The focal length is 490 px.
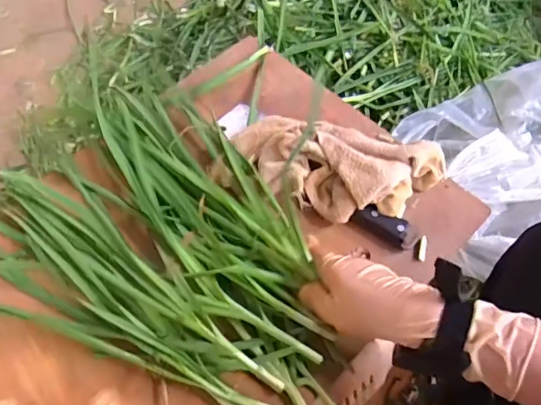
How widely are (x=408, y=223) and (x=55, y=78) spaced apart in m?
1.04

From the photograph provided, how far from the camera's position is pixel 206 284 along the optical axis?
0.48 m

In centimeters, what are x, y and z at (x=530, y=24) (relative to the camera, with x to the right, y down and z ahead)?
(60.3, -41.3, 112.4)

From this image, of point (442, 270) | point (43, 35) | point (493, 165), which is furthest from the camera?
point (43, 35)

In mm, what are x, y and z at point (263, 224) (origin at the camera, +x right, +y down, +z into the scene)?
(-7, 22, 494)

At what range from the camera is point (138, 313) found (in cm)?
47.7

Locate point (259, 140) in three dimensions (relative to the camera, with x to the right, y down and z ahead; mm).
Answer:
(-12, -70, 559)

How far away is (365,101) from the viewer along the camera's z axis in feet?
2.93

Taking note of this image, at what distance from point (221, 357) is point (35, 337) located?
18.9 centimetres

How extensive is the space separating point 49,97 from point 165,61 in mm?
320

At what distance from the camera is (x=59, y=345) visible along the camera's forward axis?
0.49m

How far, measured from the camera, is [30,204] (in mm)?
562

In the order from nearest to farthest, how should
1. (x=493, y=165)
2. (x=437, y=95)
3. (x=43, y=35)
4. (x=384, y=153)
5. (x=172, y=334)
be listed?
(x=172, y=334) < (x=384, y=153) < (x=493, y=165) < (x=437, y=95) < (x=43, y=35)

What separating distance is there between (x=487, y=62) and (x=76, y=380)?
0.92m

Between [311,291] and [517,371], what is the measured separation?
0.579ft

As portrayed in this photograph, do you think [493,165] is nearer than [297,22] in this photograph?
Yes

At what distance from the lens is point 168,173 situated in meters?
0.55

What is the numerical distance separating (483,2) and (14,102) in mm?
1118

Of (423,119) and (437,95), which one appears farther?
(437,95)

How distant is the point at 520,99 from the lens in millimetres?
820

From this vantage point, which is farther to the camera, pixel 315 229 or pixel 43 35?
pixel 43 35

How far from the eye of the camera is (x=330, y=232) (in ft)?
1.74

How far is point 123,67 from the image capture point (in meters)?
1.19
